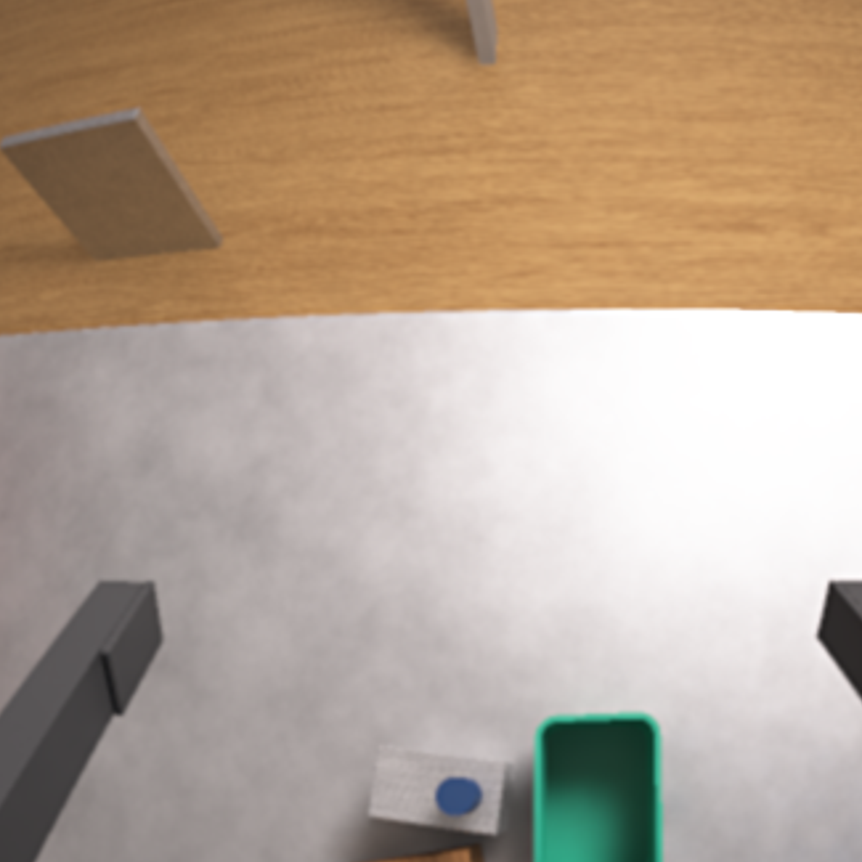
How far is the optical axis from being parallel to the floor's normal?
27 deg
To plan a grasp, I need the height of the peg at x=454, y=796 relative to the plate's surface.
1.1 inches
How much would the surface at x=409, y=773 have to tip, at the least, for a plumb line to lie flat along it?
90 deg
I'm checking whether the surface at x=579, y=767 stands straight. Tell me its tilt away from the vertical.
90 deg
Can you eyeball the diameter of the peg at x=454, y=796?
0.7 inches
